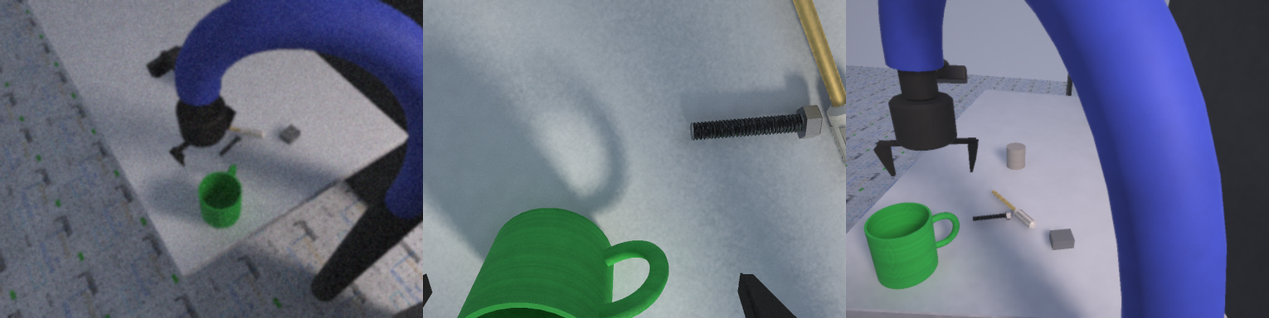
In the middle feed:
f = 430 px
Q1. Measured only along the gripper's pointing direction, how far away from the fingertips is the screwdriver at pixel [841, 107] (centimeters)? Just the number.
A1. 10.0

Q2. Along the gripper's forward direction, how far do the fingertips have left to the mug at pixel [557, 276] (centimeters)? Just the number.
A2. 4.8

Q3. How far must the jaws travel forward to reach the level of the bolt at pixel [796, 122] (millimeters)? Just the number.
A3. 101

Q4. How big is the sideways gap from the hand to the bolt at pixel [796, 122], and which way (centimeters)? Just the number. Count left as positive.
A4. -10.0

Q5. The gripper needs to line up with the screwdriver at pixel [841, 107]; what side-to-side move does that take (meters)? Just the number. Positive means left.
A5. -0.122

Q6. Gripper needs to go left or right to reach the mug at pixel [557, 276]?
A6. left

